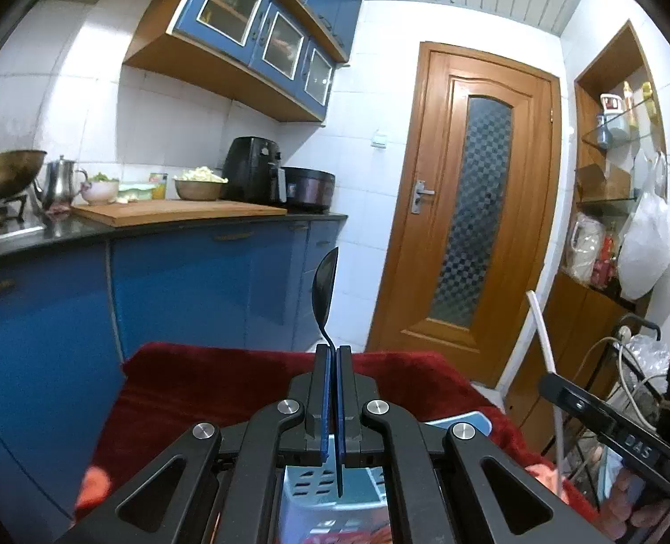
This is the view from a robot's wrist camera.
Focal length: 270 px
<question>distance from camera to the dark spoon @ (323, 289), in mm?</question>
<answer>119 millimetres</answer>
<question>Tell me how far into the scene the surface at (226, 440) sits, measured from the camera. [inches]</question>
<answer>2.4 inches</answer>
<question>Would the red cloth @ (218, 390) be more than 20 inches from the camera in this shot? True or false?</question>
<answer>False</answer>
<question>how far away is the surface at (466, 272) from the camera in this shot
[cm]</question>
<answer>133.6 centimetres</answer>
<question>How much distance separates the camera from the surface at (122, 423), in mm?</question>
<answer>212 millimetres</answer>
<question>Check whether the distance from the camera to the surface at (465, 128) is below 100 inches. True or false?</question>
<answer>True</answer>
